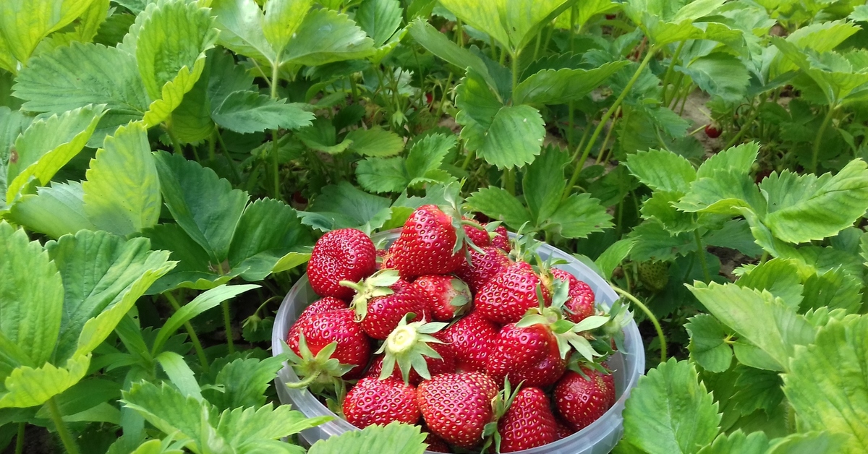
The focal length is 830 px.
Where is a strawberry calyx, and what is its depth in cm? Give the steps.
Location: (409, 348)
Edges: (383, 379), (432, 322)
Size in pixels = sqrt((432 - 383)^2 + (379 - 322)^2) = 75 px
Physical size ≈ 2.8 cm
Distance = focal length * physical size / size in pixels = 830 * 2.8 / 75 = 31.0 cm
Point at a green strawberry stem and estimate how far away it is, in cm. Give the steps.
Location: (650, 318)
Edges: (613, 285), (665, 361)
Size in pixels = sqrt((665 - 613)^2 + (361 - 285)^2) = 92 px
Physical size ≈ 3.8 cm
Distance = focal length * physical size / size in pixels = 830 * 3.8 / 92 = 34.3 cm
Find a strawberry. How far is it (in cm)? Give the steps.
Location: (386, 302)
Edges: (352, 303), (427, 302)
Size in pixels = sqrt((427 - 352)^2 + (303 - 302)^2) = 75 px
Physical size ≈ 2.9 cm
Distance = focal length * physical size / size in pixels = 830 * 2.9 / 75 = 32.1 cm
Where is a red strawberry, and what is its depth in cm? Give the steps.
Location: (430, 362)
Edges: (364, 375), (454, 355)
Size in pixels = sqrt((454 - 364)^2 + (375 - 355)^2) = 92 px
Physical size ≈ 3.5 cm
Distance = focal length * physical size / size in pixels = 830 * 3.5 / 92 = 31.6 cm
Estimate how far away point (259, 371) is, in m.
0.30
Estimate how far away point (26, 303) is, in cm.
25.3
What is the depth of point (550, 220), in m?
0.43
